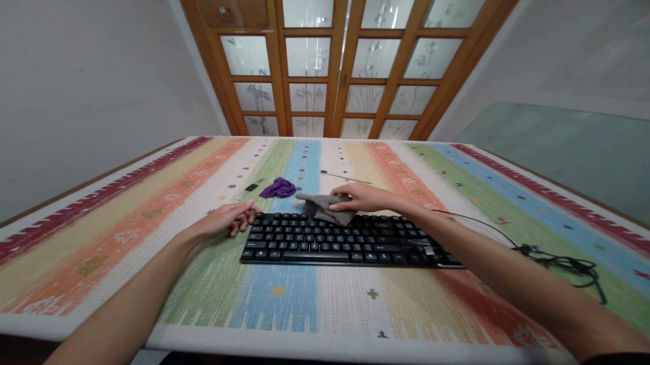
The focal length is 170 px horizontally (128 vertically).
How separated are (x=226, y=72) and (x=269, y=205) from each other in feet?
6.826

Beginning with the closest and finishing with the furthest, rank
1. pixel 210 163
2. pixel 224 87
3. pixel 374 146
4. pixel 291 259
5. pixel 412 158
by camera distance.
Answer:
1. pixel 291 259
2. pixel 210 163
3. pixel 412 158
4. pixel 374 146
5. pixel 224 87

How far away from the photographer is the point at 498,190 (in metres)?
0.560

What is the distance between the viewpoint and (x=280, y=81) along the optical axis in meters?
1.690

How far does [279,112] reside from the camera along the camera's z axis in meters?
1.940

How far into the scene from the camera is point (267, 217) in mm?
349

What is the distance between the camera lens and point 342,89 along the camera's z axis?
1.817 meters

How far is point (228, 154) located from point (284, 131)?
167.7 centimetres

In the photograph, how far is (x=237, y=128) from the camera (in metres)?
2.060

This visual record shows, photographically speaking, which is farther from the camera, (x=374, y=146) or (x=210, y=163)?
(x=374, y=146)

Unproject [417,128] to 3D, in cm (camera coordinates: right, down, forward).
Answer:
(113.4, -88.2, 218.3)

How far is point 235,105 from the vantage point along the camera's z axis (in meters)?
1.848

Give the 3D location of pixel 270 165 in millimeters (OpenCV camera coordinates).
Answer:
(-196, -78, 580)

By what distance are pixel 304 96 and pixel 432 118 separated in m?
1.513

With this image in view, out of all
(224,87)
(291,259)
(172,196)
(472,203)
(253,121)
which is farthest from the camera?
(253,121)

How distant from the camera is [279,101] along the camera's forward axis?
1.831 meters

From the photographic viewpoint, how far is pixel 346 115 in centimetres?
208.4

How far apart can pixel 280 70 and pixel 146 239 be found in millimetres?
2084

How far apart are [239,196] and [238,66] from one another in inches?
76.29

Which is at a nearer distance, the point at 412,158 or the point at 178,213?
the point at 178,213

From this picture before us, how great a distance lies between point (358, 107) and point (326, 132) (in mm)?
517

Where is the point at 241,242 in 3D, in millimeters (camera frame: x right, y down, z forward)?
(-169, 161, 321)

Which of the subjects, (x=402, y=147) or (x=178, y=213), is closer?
(x=178, y=213)
